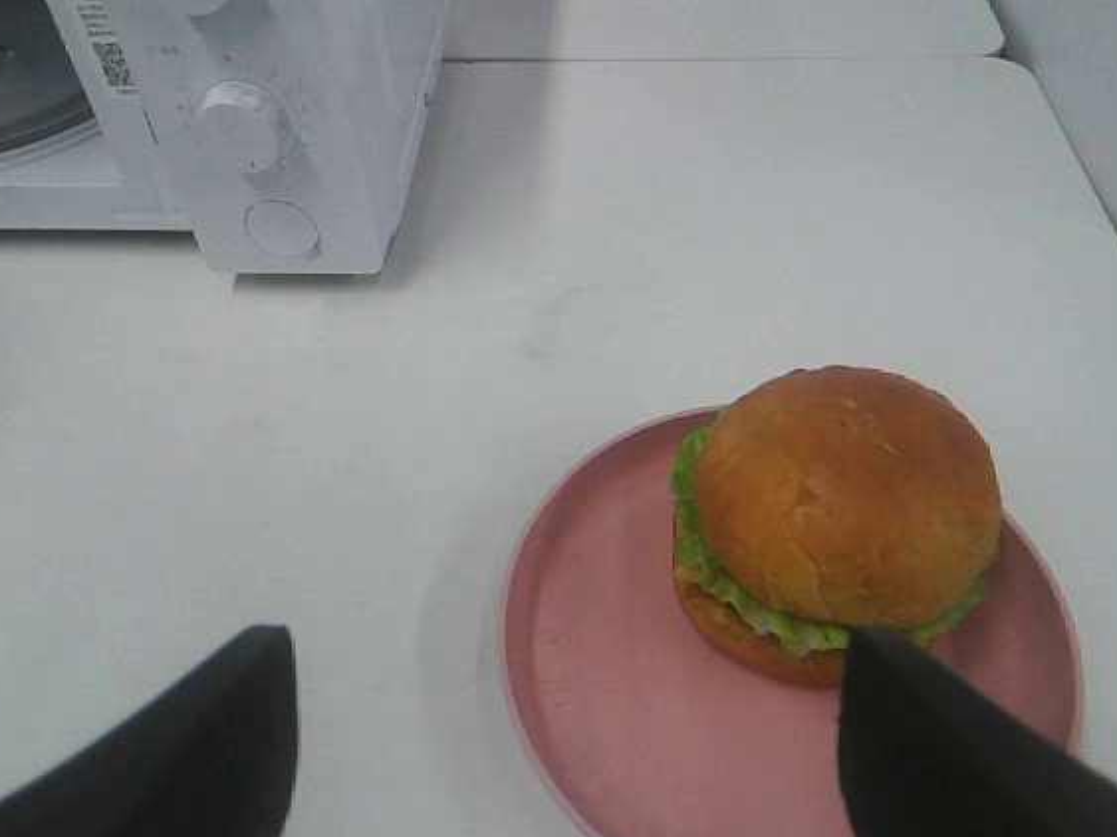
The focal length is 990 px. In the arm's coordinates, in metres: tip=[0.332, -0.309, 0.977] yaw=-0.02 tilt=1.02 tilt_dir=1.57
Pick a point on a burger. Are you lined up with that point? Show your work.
Burger: pixel (840, 514)
Going straight down, the gripper lands: below the picture
Offset right in the picture ≈ 0.083 m
Offset up in the picture ≈ 0.117 m
Picture right, in the arm's axes = (cos(yaw), sin(yaw)) = (cos(-0.02), sin(-0.02)) = (1.000, -0.020)
Picture up, in the arm's axes = (-sin(yaw), cos(yaw)) = (0.020, 1.000)
Move = offset right * picture right + offset up * picture up = 0.083 * (1.000, -0.020) + 0.117 * (0.020, 1.000) = (0.085, 0.115) m
Goal = tip + move = (0.332, -0.309) + (0.085, 0.115) = (0.417, -0.194) m
Length of the move = sqrt(0.085^2 + 0.115^2) = 0.143 m
Lined up (within 0.02 m)? 0.143 >= 0.02, so no
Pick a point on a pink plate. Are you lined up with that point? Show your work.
Pink plate: pixel (612, 693)
Going straight down, the gripper lands: below the picture
Offset right in the picture ≈ 0.014 m
Offset up in the picture ≈ 0.102 m
Picture right, in the arm's axes = (cos(yaw), sin(yaw)) = (cos(-0.02), sin(-0.02)) = (1.000, -0.020)
Picture up, in the arm's axes = (-sin(yaw), cos(yaw)) = (0.020, 1.000)
Move = offset right * picture right + offset up * picture up = 0.014 * (1.000, -0.020) + 0.102 * (0.020, 1.000) = (0.016, 0.102) m
Goal = tip + move = (0.332, -0.309) + (0.016, 0.102) = (0.348, -0.207) m
Length of the move = sqrt(0.016^2 + 0.102^2) = 0.103 m
Lined up (within 0.02 m)? 0.103 >= 0.02, so no
